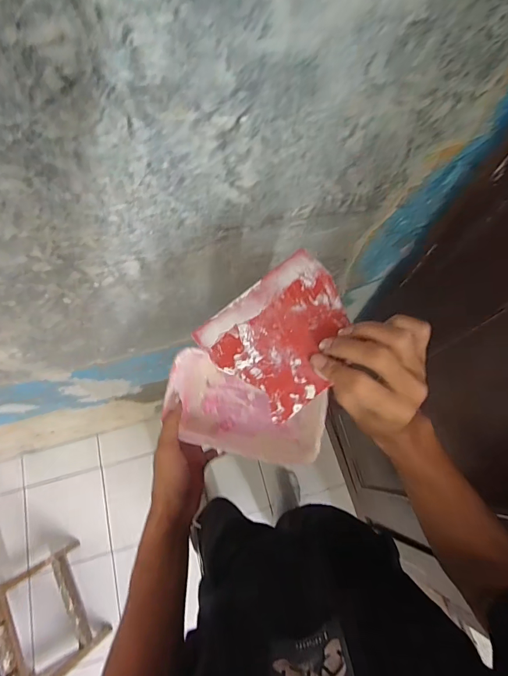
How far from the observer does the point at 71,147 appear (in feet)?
0.96

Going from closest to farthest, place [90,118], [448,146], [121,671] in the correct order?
[90,118], [121,671], [448,146]

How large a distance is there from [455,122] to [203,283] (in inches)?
14.74

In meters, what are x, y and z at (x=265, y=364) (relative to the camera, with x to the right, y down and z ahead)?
(0.009, 0.021, 0.312)

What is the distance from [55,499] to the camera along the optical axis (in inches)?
58.23

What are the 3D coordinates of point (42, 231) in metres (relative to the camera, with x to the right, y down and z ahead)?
(-0.215, -0.109, 0.369)

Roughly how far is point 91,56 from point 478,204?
1.500 ft

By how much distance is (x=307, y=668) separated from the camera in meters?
0.28

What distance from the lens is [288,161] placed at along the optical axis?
0.38 metres

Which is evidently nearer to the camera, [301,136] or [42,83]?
[42,83]

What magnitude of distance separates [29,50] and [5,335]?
425mm

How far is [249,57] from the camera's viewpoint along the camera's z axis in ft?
0.89

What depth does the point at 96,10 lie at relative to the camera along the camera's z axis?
214 millimetres

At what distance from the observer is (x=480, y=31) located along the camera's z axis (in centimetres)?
30.8

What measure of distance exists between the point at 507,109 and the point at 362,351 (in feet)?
1.16

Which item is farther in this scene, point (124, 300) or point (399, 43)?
point (124, 300)

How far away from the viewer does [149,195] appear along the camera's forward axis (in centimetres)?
36.9

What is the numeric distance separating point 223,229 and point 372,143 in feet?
0.63

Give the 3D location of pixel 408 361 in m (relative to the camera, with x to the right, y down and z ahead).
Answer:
(0.115, 0.017, 0.285)

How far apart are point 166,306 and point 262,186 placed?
278 mm

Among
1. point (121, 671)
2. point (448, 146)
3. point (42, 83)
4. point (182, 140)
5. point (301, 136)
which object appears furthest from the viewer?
point (448, 146)

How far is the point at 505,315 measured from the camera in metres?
0.51

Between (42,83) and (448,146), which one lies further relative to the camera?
(448,146)
